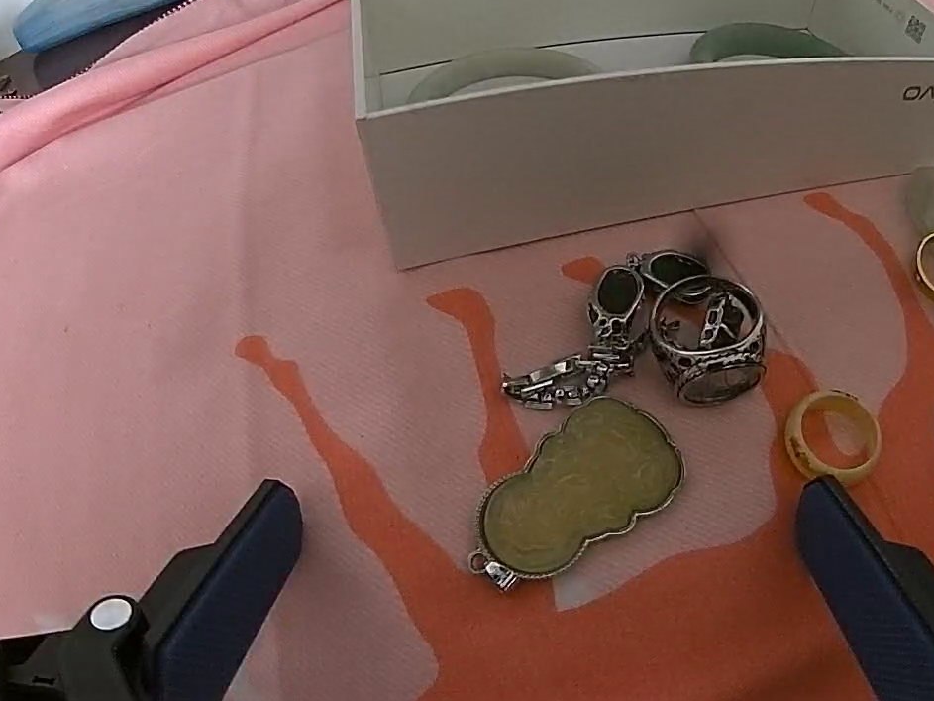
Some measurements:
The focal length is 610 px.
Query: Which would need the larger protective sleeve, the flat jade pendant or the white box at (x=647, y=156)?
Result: the white box
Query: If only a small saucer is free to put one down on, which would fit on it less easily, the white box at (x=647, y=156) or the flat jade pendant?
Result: the white box
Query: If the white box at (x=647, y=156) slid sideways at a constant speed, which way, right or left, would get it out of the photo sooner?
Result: right
